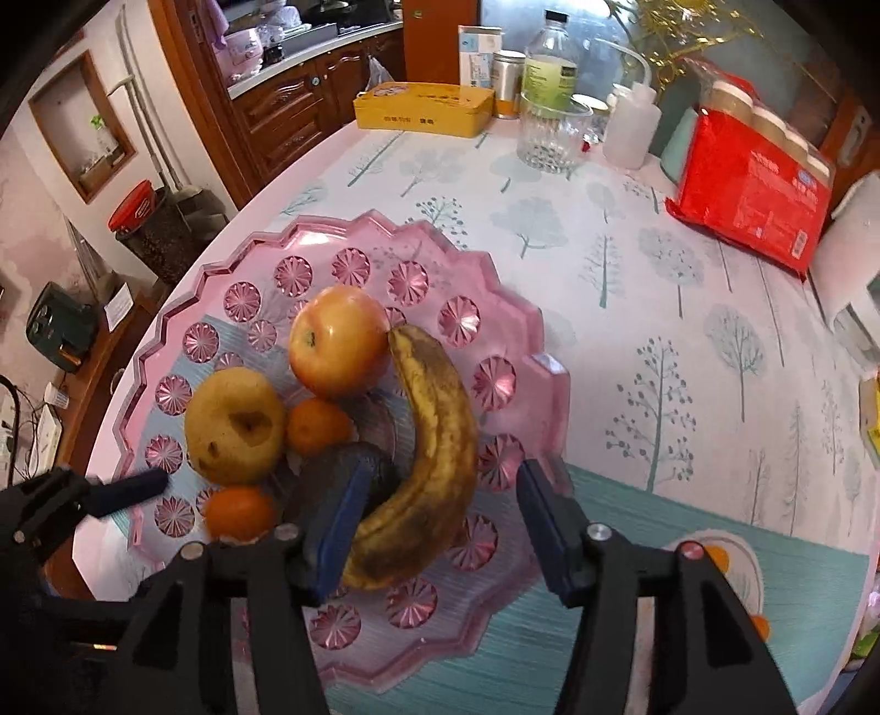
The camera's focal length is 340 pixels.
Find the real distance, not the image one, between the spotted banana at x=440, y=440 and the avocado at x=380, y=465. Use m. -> The distance is about 0.033 m.
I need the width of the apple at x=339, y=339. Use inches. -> Probably around 2.5 in.
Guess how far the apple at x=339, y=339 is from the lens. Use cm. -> The camera is 16.4 cm from the apple at x=339, y=339.
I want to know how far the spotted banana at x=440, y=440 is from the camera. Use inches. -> Maybe 5.9 in.
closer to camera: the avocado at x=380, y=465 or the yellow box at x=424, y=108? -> Looks like the avocado.
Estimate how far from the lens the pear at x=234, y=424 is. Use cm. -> About 15.7 cm from the camera.
